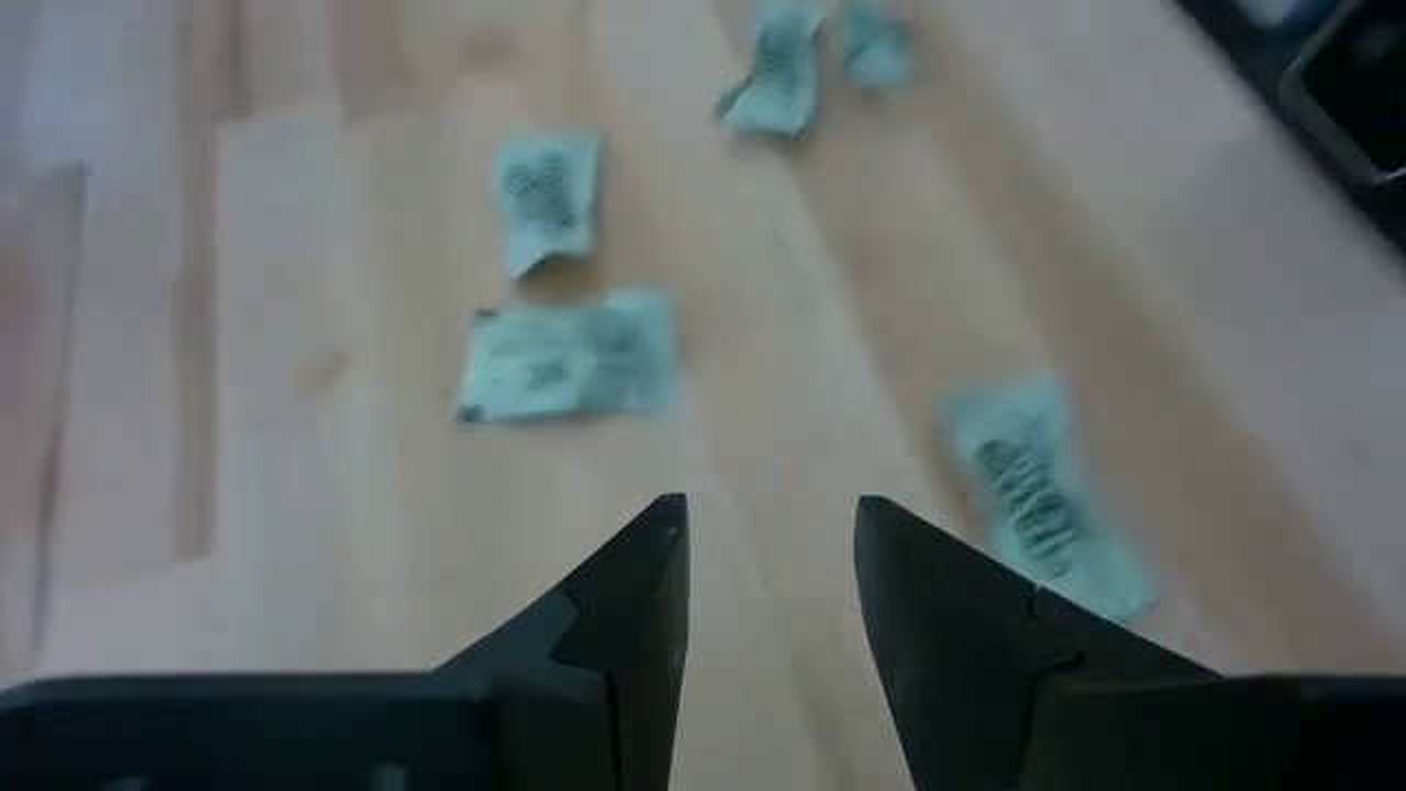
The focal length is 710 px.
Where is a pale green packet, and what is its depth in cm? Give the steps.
Location: (1007, 420)
Edges: (989, 530), (1087, 485)
Span in the image = √((1087 − 989)² + (530 − 485)²) = 108 px
Physical span ≈ 2.5 cm
Depth = focal length × physical span ÷ span in the image = 710 × 2.5 ÷ 108 = 16.4 cm
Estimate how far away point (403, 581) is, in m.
0.17
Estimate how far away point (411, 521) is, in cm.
18.0
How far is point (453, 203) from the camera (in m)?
0.22
